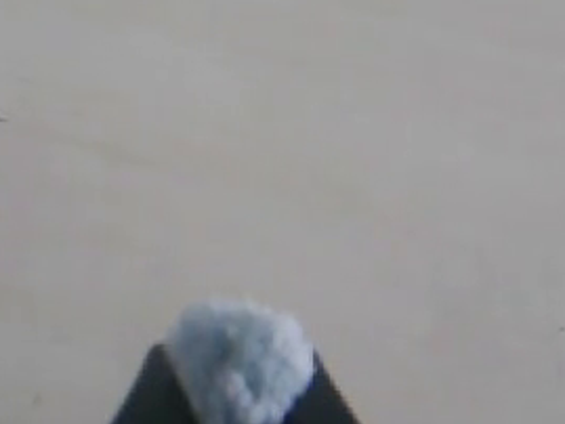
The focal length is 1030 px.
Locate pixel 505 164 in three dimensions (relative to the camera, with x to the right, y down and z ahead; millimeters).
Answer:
(116, -25, 546)

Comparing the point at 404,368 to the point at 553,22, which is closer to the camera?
the point at 404,368

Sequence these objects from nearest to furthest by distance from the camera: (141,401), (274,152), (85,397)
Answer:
(141,401) → (85,397) → (274,152)

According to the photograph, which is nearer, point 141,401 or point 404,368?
point 141,401

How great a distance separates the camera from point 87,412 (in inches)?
17.31

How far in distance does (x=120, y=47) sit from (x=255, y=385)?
1.464ft

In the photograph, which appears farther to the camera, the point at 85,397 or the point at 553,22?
the point at 553,22

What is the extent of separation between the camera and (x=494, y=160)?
1.791 ft

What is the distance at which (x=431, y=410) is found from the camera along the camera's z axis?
1.555 feet

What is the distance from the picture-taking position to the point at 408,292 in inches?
19.65

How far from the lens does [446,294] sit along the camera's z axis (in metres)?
0.502

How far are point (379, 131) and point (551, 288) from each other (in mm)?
115

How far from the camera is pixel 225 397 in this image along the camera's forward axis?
0.339ft

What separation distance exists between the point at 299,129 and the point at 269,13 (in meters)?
0.076

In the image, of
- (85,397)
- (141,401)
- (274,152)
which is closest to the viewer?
(141,401)

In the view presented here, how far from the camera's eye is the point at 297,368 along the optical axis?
0.356 feet

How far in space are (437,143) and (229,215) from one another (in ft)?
0.399

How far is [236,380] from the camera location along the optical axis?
0.107 metres

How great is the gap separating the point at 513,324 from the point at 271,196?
130mm

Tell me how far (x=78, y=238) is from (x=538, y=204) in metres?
0.234

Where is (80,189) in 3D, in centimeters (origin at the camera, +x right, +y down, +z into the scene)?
(-9.6, -1.0, 48.8)

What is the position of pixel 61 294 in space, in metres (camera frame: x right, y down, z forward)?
(-0.099, 0.037, 0.462)

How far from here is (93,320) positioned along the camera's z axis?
1.508 ft
